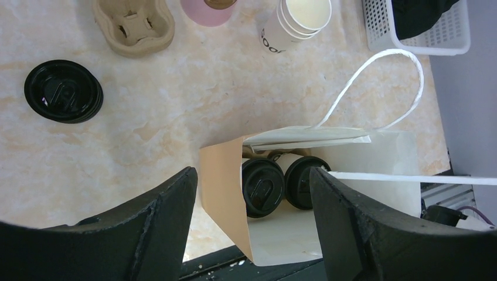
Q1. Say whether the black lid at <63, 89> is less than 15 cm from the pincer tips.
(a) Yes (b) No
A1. b

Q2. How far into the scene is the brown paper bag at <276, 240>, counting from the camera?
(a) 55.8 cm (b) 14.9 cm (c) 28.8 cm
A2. c

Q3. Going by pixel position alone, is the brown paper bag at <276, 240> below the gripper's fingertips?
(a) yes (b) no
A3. a

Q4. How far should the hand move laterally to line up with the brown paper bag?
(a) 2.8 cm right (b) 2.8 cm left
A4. a

